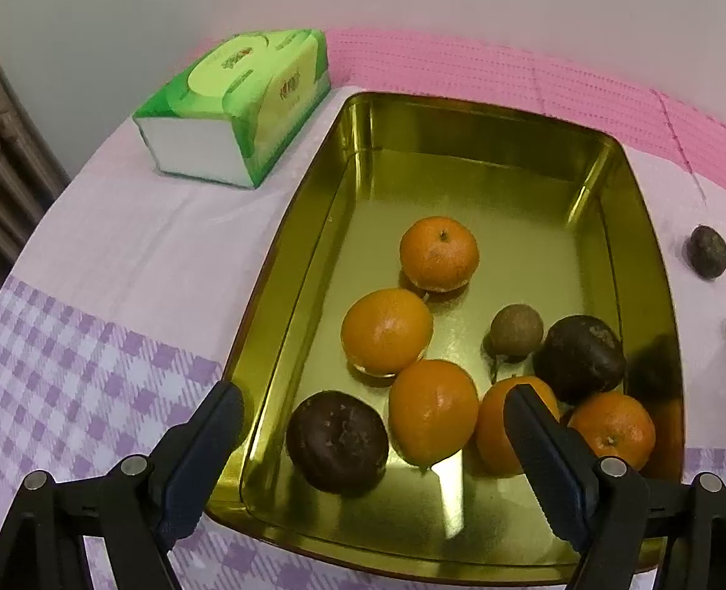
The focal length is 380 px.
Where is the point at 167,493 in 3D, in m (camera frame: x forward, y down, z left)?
(0.064, 0.041, 0.040)

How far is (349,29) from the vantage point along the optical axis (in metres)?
0.37

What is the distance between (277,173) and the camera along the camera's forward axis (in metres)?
0.24

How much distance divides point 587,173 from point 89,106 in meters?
0.84

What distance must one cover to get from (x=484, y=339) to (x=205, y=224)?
179mm

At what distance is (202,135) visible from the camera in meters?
0.21

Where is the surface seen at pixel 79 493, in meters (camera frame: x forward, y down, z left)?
(0.059, 0.045, 0.063)

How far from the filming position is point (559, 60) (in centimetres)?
32.1

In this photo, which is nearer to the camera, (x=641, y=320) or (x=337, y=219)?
(x=641, y=320)

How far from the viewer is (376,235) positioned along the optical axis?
213 millimetres

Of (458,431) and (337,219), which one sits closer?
(458,431)

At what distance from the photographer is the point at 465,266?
17.5 centimetres

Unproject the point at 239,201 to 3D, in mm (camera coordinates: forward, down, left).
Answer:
(235, -61, 81)

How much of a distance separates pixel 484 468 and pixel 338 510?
0.07m

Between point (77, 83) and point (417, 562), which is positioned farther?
point (77, 83)

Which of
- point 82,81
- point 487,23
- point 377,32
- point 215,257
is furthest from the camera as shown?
point 82,81

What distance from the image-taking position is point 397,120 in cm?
22.5

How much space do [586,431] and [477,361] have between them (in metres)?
0.06

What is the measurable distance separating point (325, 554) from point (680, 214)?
12.40 inches

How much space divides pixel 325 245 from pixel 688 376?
22.6 centimetres

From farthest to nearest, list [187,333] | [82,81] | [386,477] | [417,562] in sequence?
1. [82,81]
2. [187,333]
3. [386,477]
4. [417,562]

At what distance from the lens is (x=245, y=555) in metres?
0.13

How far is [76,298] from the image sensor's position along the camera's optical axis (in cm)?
20.5
